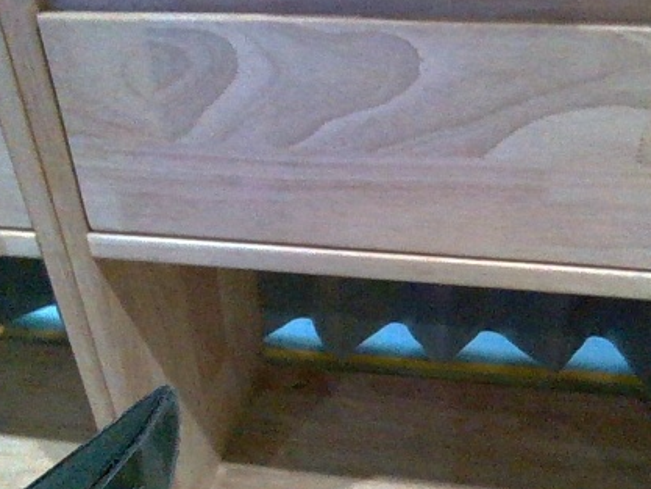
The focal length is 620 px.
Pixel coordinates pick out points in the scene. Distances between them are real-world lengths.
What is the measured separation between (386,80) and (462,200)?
79 mm

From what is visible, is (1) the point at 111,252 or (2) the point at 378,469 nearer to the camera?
(1) the point at 111,252

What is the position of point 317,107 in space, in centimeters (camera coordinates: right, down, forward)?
(-0.4, -7.4, 33.9)

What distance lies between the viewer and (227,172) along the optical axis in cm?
37.2

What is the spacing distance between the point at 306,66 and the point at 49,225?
0.690ft

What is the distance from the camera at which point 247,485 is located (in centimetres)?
64.4

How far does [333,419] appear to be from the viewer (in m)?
0.74

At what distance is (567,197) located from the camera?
33.3 cm

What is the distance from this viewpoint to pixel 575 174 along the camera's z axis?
32.5 centimetres

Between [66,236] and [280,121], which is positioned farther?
[66,236]

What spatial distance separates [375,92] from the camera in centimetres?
32.9

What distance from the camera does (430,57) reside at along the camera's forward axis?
0.31 m

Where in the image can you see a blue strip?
(394, 344)

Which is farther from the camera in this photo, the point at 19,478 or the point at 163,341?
the point at 19,478

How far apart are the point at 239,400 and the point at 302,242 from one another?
0.41 meters

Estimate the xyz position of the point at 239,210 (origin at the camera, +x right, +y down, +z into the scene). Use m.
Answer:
(-0.051, -0.021, 0.384)

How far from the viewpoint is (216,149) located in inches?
14.39

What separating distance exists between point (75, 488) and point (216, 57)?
296 mm
